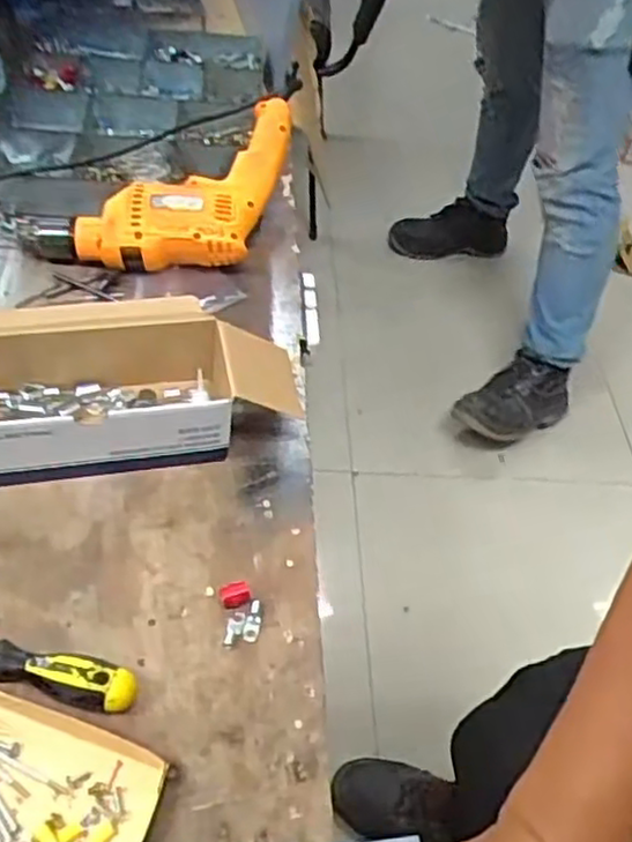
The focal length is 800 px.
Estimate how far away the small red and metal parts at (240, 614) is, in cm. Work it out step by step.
Edges: (238, 580), (244, 642)
Physical size ≈ 4.6 cm
Size in pixels = √((244 − 238)² + (642 − 580)²) = 62 px
Depth = focal length × physical size ÷ size in pixels = 800 × 4.6 ÷ 62 = 59.4 cm
